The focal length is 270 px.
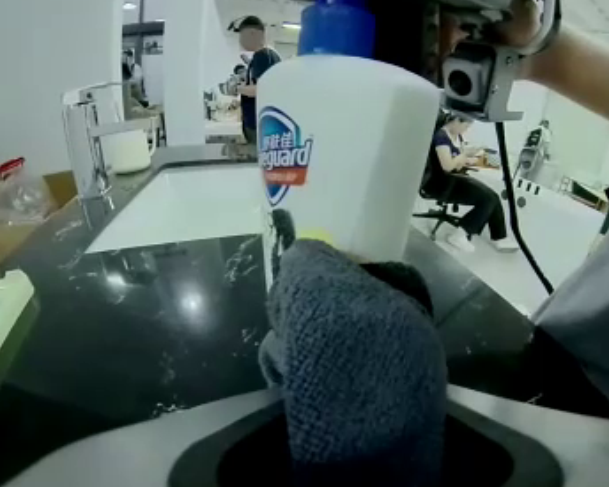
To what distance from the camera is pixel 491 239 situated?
80.04 inches

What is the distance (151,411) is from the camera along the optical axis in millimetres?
115

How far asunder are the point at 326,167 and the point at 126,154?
599 millimetres

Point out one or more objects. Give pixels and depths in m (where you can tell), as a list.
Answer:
- white bottle (347, 156): 0.087 m
- cloth (353, 369): 0.065 m
- tap (87, 139)
- blue printed label (287, 153)

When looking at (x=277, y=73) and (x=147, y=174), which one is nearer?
(x=277, y=73)

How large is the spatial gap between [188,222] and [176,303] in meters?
0.16

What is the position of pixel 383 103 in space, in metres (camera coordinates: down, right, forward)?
(-0.046, 0.024, 0.078)

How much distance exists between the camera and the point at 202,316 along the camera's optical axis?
178 millimetres

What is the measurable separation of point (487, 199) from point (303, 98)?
7.770 ft

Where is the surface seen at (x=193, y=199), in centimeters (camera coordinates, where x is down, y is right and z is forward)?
(-6.7, -17.0, 40.8)

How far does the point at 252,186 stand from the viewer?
18.55 inches

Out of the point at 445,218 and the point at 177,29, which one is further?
the point at 445,218

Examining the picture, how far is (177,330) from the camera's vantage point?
0.17m

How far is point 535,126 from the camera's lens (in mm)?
3335

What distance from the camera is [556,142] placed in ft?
10.28

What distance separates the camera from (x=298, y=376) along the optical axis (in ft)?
0.23

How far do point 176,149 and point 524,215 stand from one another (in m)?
2.49

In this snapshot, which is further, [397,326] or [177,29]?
[177,29]
